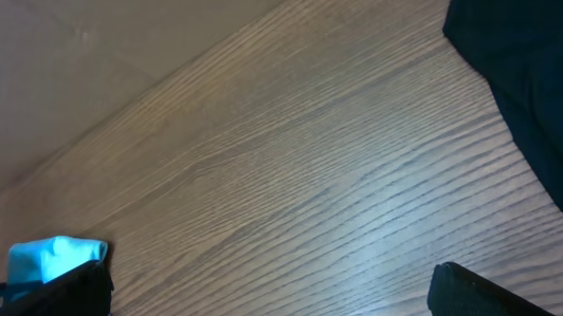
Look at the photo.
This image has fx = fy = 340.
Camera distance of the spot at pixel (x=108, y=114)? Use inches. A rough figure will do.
21in.

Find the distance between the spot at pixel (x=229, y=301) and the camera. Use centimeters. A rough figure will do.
38cm.

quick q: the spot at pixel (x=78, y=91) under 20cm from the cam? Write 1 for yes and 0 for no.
0

